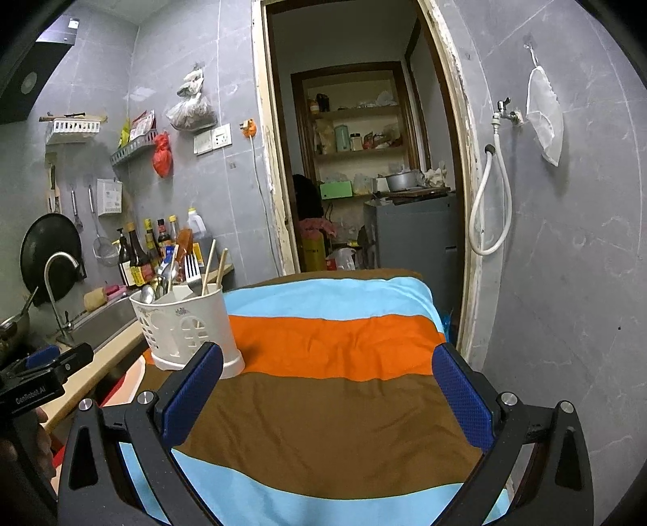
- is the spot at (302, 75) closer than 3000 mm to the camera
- Yes.
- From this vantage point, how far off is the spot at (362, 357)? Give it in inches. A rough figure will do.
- It's 13 in away.
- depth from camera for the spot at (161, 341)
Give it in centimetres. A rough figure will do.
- I'd say 31 cm.
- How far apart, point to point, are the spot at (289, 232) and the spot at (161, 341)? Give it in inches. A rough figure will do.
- ~26 in
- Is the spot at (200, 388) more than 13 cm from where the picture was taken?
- No.
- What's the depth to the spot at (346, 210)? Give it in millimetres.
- Somewhere near 2091 mm.
